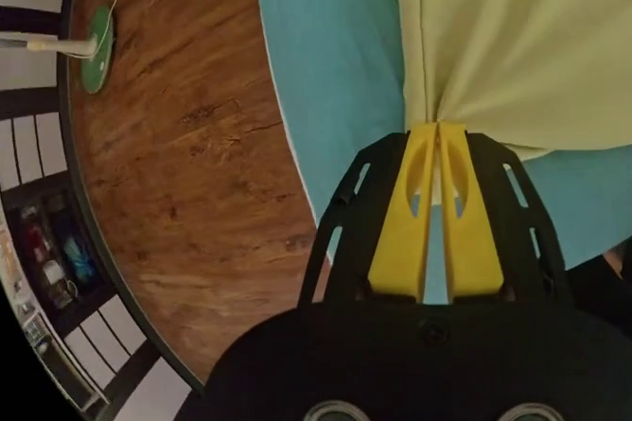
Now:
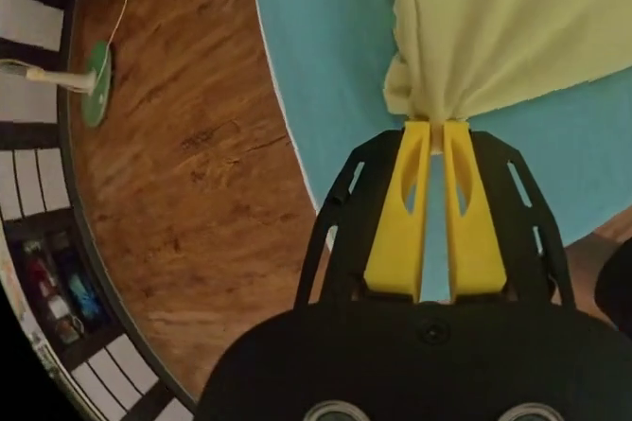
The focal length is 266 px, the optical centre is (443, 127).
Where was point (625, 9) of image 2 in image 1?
[621, 97]
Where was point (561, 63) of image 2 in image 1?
[545, 150]
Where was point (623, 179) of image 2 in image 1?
[581, 244]
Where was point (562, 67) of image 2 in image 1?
[545, 154]
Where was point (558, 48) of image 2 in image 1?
[545, 137]
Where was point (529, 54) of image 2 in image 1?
[517, 143]
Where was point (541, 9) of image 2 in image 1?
[537, 101]
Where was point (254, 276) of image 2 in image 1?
[248, 248]
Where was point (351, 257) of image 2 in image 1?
on the gripper
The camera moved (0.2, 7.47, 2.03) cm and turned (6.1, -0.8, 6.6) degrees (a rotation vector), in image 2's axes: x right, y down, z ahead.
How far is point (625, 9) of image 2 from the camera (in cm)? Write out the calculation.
Match in image 1: (621, 97)
Lens distortion: too large to triangulate
Depth by eye ≈ 17.7 cm
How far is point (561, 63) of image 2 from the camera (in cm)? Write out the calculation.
Match in image 1: (545, 150)
Lens distortion: too large to triangulate
Depth by eye ≈ 17.5 cm
